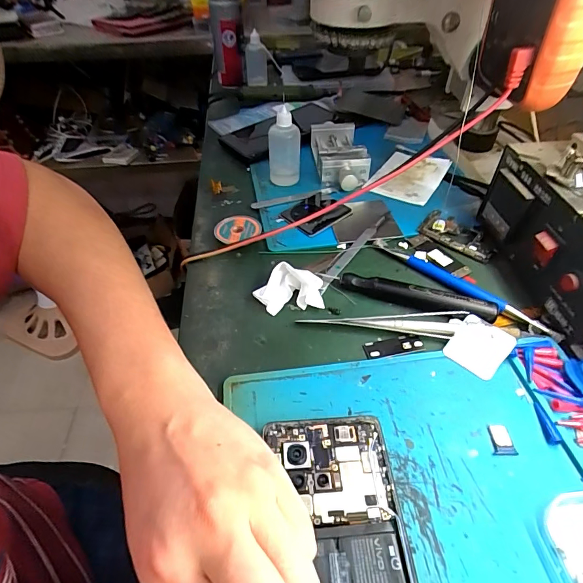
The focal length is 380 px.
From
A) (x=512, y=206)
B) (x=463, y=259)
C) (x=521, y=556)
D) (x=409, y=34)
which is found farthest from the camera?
(x=409, y=34)

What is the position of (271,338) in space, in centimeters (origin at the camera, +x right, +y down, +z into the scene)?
(-1.6, 3.7, 30.2)

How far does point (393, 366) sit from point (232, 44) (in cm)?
62.1

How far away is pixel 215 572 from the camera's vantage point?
0.14 m

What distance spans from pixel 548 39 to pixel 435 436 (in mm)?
253

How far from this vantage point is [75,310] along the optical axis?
239 mm

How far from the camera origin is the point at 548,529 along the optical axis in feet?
0.67

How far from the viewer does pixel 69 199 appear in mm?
291

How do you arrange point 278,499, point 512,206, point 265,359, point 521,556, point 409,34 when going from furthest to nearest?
1. point 409,34
2. point 512,206
3. point 265,359
4. point 521,556
5. point 278,499

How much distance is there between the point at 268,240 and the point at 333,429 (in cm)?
19.3

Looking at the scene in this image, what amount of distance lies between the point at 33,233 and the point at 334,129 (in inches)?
14.54

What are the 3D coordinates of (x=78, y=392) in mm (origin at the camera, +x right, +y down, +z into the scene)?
(-611, 290, 1096)

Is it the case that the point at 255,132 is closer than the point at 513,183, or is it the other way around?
the point at 513,183

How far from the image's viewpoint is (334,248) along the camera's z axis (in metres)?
0.37

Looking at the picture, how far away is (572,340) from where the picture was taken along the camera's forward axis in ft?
0.91

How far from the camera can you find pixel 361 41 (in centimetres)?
34.2

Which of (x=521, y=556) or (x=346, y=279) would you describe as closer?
(x=521, y=556)

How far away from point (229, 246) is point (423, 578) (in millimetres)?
277

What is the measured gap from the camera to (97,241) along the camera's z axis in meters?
0.27

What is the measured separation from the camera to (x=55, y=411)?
3.493 feet

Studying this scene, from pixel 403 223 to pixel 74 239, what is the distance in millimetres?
292

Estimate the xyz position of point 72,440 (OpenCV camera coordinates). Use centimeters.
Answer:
(-57.7, 39.4, 100.7)

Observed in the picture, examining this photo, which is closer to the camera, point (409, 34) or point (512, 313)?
point (512, 313)
